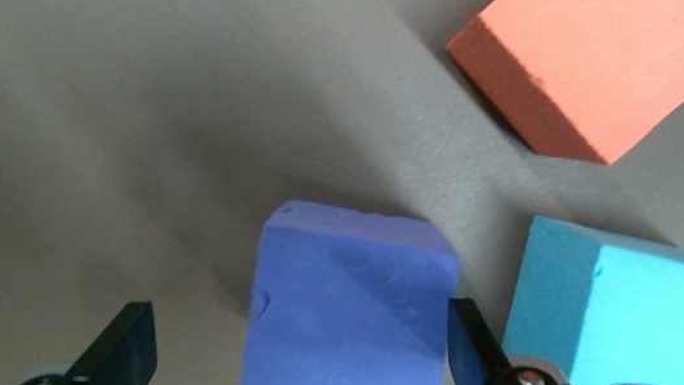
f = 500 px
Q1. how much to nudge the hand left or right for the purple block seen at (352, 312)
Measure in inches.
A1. 0.6 right

